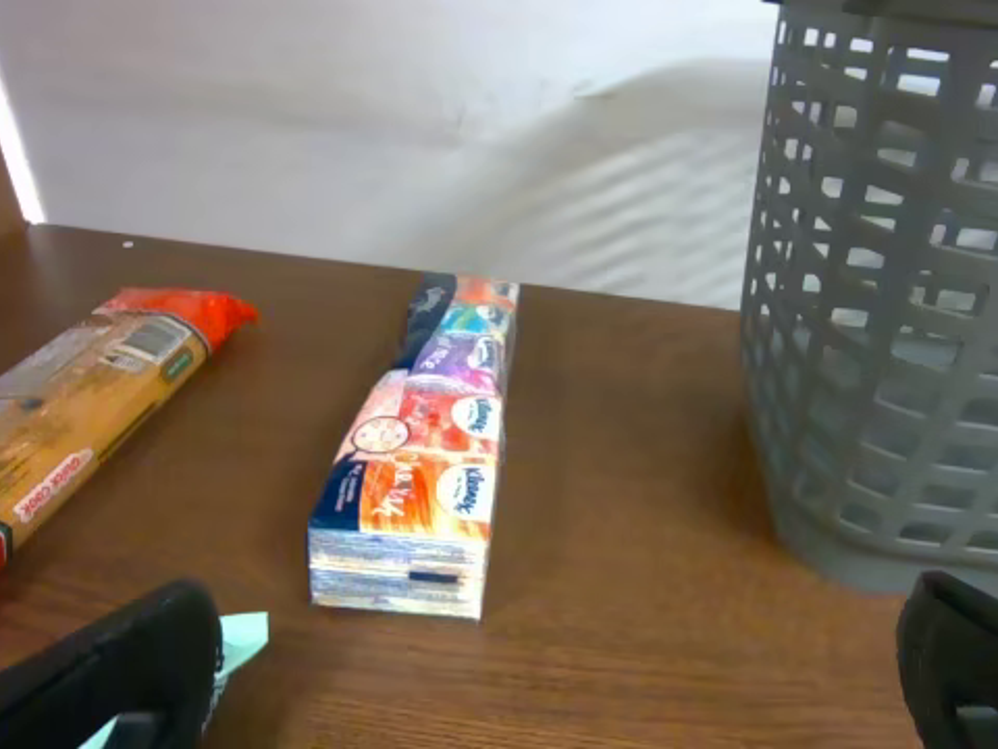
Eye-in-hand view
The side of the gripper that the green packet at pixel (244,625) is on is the left.
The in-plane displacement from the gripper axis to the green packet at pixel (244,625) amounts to 4.7 in left and 4.5 in down.
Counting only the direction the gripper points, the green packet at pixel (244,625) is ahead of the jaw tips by 4.2 in.
